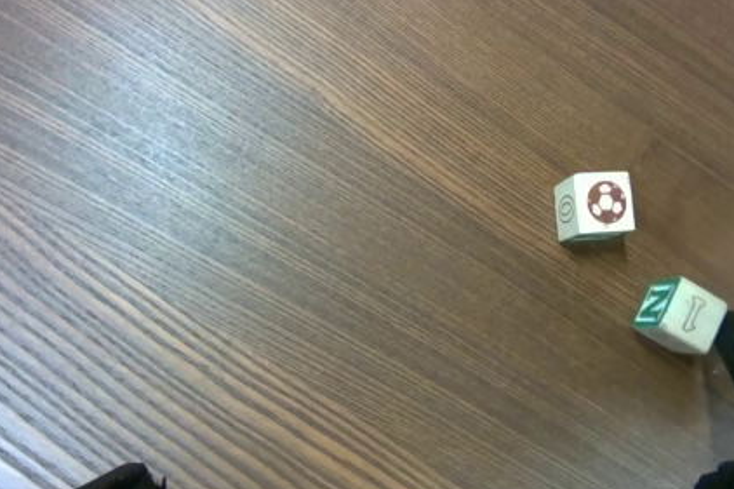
narrower than 70 mm, the soccer-ball cube located at (595, 213)? Format: JSON
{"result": true}
What distance is the small green-printed cube located at (680, 317) from the camera at in mm? Format: JSON
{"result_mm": 280}
Tell me the distance between the camera and the soccer-ball cube located at (595, 213). [mm] Format: JSON
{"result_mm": 277}
how far is it the small green-printed cube located at (680, 317) to the soccer-ball cube located at (595, 213)
[mm] Format: JSON
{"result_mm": 67}
